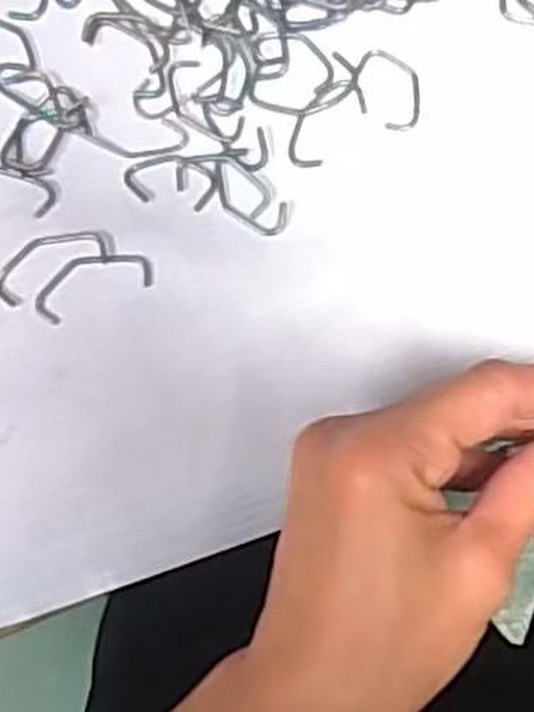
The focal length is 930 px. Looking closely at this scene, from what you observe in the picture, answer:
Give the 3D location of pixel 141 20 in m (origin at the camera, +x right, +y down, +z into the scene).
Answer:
(-0.044, -0.118, 0.331)

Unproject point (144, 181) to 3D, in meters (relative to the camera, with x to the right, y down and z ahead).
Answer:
(-0.042, -0.060, 0.323)

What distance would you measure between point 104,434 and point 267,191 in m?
0.10

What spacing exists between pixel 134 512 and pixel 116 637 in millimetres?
169

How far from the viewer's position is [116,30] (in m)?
0.33

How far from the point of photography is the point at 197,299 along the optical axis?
31.6 centimetres

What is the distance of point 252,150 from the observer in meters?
0.32

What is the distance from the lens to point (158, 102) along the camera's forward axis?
12.87 inches

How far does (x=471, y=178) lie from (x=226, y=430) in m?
0.12

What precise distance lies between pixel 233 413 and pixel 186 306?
1.55 inches

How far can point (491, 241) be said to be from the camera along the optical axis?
31.8cm

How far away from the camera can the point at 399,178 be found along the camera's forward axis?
32.2 centimetres

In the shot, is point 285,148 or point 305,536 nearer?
point 305,536

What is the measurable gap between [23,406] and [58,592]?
0.203ft

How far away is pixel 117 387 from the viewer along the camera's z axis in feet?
1.03

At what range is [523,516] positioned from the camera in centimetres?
24.8

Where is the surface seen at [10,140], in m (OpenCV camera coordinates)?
(-0.087, -0.074, 0.326)

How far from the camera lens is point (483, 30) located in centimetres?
32.5

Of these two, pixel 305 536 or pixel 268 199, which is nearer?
pixel 305 536

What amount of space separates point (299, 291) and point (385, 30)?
0.323ft

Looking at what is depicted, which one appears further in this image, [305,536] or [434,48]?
[434,48]
